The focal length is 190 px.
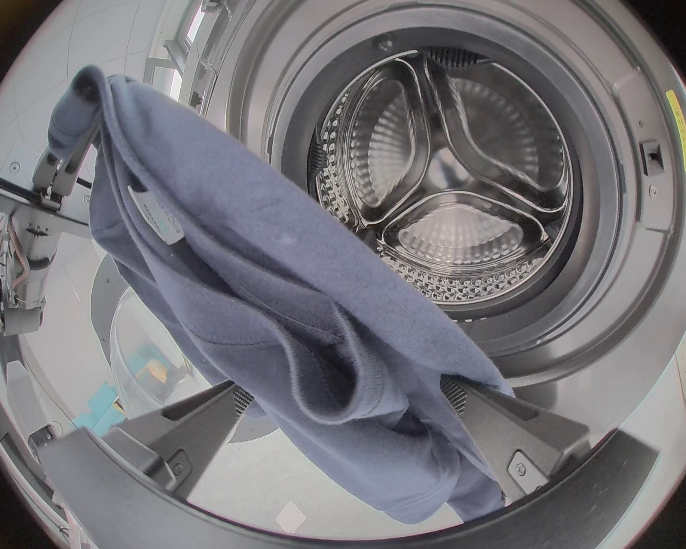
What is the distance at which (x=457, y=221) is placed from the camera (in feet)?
1.246

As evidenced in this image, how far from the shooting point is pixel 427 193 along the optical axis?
37.3cm

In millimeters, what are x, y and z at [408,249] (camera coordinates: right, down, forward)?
(173, -66, 495)

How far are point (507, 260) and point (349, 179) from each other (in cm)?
42.0

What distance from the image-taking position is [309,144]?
0.621 feet

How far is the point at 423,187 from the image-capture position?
367 mm

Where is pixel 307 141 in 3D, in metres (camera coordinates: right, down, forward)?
(-0.039, -0.143, 0.183)

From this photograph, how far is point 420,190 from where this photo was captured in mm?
375

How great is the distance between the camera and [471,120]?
0.805ft

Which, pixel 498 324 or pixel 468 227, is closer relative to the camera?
pixel 498 324

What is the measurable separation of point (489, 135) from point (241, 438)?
70.7 cm

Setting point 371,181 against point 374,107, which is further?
point 371,181

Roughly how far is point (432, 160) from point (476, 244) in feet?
0.676

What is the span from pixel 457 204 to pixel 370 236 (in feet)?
0.724

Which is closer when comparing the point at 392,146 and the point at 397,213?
the point at 392,146

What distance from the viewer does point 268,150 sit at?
0.557 feet

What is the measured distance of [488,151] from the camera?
0.259 metres
